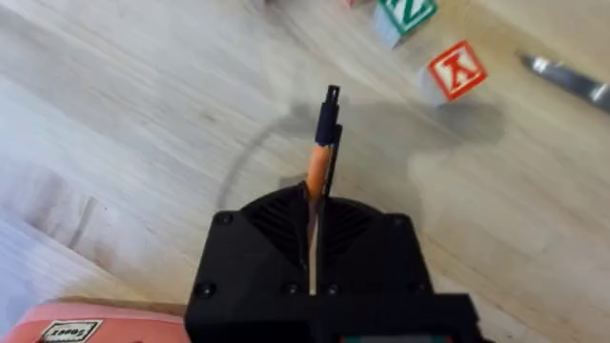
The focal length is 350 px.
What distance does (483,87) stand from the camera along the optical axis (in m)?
0.257

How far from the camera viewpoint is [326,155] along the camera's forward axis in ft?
0.618

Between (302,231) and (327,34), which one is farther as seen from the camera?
(327,34)

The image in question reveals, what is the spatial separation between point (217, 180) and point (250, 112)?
5.8 cm

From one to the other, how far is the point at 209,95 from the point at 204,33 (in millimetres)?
46

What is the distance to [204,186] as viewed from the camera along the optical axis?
0.888 feet

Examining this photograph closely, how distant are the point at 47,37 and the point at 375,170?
271mm

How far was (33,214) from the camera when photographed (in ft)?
0.909

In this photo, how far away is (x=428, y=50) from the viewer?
0.841 feet

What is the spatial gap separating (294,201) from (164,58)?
0.547 feet

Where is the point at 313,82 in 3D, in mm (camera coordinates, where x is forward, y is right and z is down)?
(262, 3, -63)

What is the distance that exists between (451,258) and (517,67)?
0.493 feet

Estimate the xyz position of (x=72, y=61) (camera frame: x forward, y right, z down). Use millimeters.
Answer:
(268, -182, -81)

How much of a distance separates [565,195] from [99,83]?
0.363m

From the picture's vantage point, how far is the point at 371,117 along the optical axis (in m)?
0.262

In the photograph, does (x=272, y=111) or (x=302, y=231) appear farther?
(x=272, y=111)

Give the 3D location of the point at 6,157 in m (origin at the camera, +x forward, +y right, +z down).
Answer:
(0.275, -0.239, -0.007)

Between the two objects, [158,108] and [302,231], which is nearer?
[302,231]

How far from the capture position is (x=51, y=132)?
0.272 metres

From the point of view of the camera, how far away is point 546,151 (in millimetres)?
258

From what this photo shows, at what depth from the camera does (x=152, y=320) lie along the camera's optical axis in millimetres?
258
